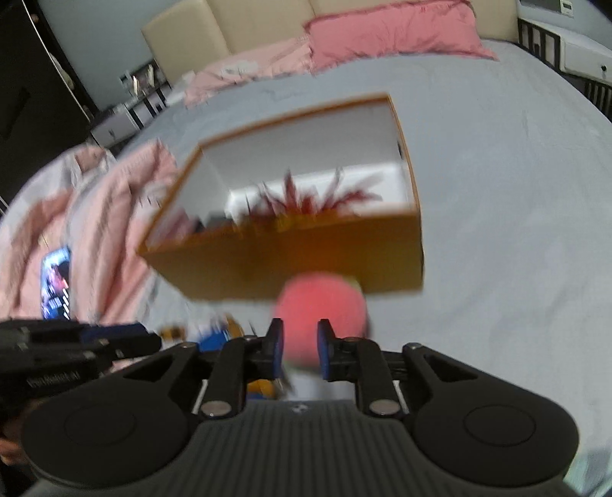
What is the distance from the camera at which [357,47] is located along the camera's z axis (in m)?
0.819

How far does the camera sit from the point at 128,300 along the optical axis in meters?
0.390

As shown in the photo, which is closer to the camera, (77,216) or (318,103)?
(77,216)

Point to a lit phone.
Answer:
[57,283]

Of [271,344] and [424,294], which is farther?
[424,294]

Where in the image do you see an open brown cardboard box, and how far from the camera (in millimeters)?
(290, 260), 263 millimeters

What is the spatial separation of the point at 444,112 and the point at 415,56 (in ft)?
1.581

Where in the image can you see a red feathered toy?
(306, 195)

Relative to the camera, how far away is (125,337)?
0.174 m

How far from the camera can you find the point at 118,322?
14.35 inches

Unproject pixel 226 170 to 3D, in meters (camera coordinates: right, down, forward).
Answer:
(-0.126, -0.147, 0.455)

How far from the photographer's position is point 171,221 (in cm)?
33.2

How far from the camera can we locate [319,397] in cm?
24.7

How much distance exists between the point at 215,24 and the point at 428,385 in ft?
5.281

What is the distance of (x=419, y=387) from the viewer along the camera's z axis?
6.8 cm

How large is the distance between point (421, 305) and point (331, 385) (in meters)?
0.119

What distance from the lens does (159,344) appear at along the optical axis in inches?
7.67

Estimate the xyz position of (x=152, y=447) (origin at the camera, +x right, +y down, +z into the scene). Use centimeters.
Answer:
(-2.8, 3.6, 4.1)

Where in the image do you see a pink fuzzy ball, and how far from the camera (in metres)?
(321,306), 0.224 metres

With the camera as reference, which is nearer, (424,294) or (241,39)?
(424,294)

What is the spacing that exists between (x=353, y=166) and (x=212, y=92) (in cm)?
100.3
